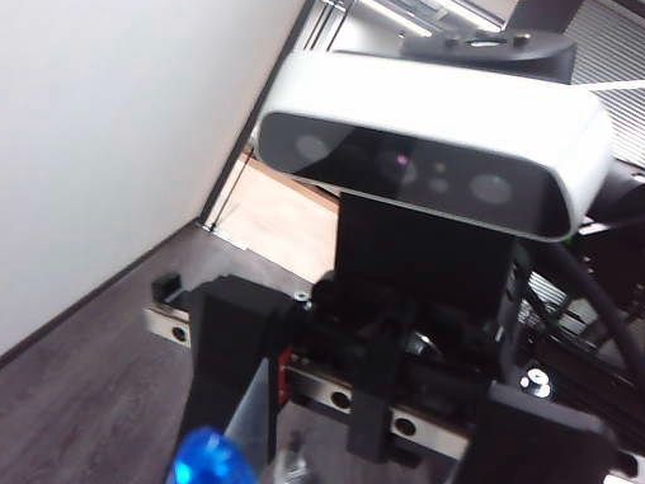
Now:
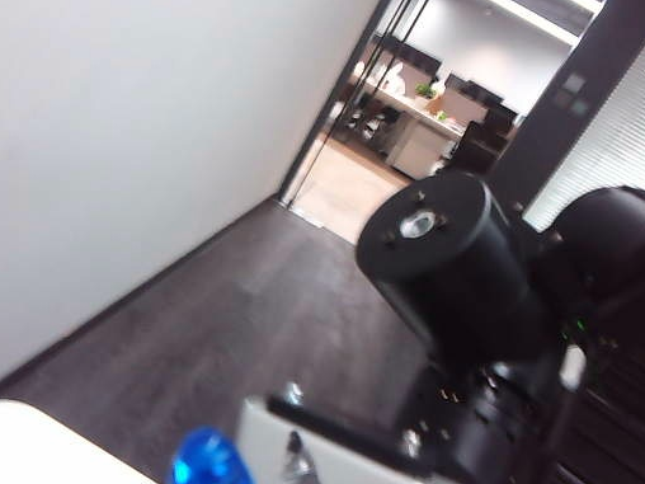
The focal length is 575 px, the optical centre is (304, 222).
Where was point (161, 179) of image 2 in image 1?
[68, 209]
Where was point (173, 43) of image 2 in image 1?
[72, 68]
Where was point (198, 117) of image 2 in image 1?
[106, 143]
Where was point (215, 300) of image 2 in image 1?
[134, 332]
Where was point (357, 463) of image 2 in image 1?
out of view
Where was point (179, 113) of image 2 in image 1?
[84, 140]
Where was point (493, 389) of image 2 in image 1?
moved
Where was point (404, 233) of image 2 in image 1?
moved
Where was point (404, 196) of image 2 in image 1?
moved
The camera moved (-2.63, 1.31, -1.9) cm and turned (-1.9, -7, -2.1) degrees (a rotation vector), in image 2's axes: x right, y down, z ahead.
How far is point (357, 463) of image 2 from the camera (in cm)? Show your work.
In image 1: out of view, so can't triangulate
Depth ≈ 15.9 cm
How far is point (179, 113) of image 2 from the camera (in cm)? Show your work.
In image 1: (84, 140)
Lens distortion: small
Without the rotation = (84, 140) rotated by (1.9, 7, 2.1) degrees = (164, 117)
Shift in x = 164 - 179 = -15 px
Pixels from centre = 164 - 304 = -140 px
Depth = (focal length × move right - pixels from centre × move ahead) / shift = (575 × (-2.63) - (-140) × (-1.9)) / (-15) = (-1512.25 - 266) / (-15) = -1778.25 / (-15) = 118.5 cm
